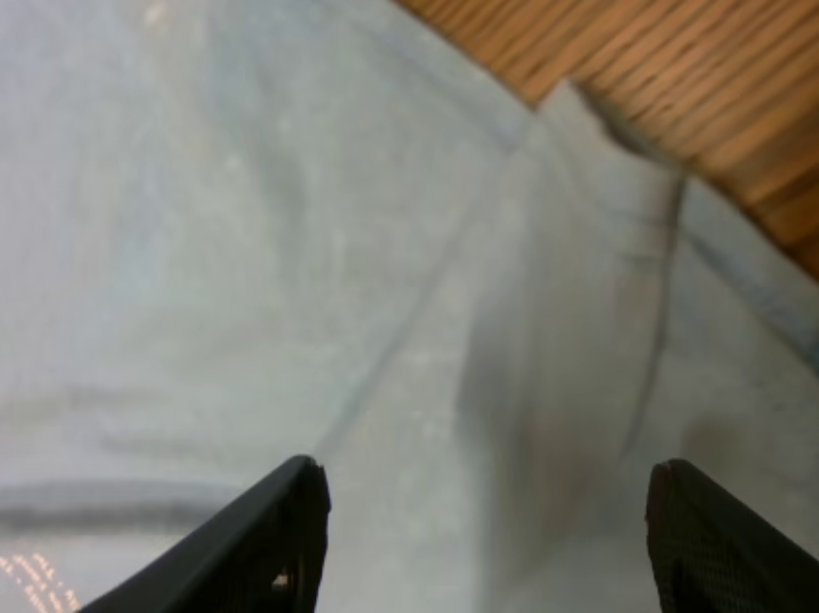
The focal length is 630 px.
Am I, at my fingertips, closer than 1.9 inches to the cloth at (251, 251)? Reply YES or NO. NO
